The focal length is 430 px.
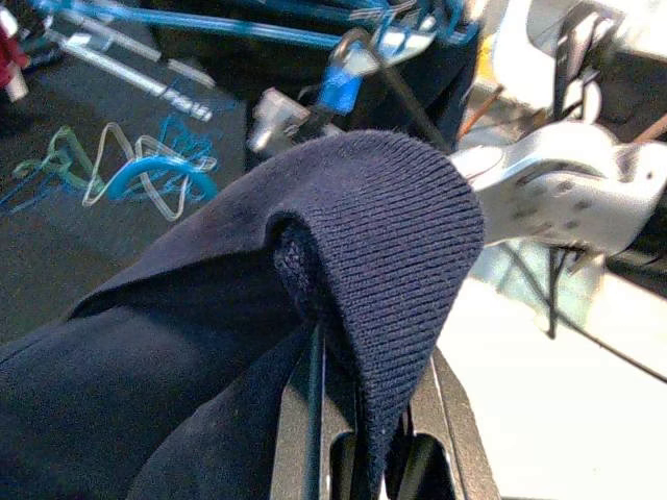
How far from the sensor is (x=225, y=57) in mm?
506

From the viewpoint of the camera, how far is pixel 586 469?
940 millimetres

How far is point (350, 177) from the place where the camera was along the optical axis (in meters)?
0.089

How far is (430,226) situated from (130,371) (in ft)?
0.395

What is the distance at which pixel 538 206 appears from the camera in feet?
0.808

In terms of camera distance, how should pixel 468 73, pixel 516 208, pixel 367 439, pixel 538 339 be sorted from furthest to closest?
pixel 538 339, pixel 468 73, pixel 516 208, pixel 367 439

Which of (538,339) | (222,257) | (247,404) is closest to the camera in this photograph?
(247,404)

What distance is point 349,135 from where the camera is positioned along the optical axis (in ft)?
0.344

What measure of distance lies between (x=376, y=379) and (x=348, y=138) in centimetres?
6.0

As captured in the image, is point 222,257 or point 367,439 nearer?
point 367,439

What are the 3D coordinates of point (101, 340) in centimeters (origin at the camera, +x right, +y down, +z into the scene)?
(-8.4, 3.4, 15.2)

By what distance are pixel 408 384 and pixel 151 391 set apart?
10.8 cm

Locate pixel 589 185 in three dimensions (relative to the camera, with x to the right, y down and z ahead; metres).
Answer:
(0.138, -0.033, 0.229)

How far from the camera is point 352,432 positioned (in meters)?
0.065

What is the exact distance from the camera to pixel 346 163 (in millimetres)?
96

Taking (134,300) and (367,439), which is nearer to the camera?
(367,439)

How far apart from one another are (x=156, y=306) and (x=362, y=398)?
4.48 inches

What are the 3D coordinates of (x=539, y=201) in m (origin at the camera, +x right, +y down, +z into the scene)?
(0.117, -0.026, 0.243)

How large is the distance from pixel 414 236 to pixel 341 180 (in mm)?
23

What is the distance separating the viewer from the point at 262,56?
1.579ft

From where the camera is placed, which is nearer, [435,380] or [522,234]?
[435,380]

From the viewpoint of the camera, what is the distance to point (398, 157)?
8.8cm
